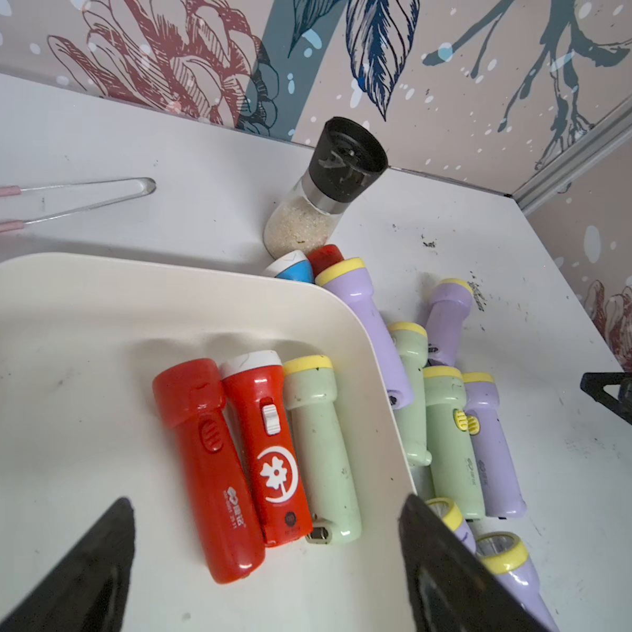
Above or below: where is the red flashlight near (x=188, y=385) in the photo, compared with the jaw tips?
Above.
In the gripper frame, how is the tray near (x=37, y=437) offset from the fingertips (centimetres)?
14 centimeters to the left / 7 centimeters down / 10 centimeters forward.
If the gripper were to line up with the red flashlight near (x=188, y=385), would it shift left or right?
Left.
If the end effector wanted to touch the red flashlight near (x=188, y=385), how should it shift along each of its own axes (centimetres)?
5 centimeters to the left / 5 centimeters down / 12 centimeters forward.
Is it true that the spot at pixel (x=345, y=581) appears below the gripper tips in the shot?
Yes.
